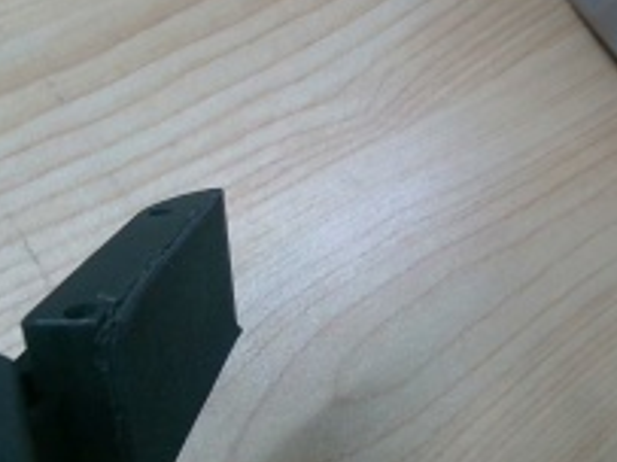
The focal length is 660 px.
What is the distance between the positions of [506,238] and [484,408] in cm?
3.8

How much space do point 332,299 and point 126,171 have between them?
57 mm

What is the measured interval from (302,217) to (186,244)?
64 millimetres

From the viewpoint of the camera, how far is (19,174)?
0.518 feet

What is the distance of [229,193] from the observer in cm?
15.1

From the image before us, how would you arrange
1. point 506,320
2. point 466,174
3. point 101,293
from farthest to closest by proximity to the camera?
point 466,174 > point 506,320 > point 101,293

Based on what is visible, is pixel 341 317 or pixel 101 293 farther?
pixel 341 317

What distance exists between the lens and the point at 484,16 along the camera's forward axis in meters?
0.178

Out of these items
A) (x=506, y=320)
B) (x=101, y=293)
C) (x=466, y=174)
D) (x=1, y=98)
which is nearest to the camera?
(x=101, y=293)

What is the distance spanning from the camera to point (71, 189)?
15.5 cm

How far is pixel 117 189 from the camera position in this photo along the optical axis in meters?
0.154

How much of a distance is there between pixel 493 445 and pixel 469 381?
0.012 metres

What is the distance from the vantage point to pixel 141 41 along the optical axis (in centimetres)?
18.0

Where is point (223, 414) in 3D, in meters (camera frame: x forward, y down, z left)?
(0.124, 0.033, 0.015)

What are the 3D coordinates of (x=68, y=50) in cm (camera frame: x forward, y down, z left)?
(18.0, -4.6, 6.0)

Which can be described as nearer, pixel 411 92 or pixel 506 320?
pixel 506 320

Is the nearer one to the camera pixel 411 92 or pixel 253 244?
pixel 253 244

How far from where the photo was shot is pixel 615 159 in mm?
147

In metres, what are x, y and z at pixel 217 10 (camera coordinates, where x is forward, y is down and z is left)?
(0.185, -0.060, 0.024)

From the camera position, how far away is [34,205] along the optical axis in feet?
0.502

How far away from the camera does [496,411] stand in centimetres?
11.8

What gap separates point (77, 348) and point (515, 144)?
0.376ft

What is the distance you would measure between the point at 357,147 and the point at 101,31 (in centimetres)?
7.8
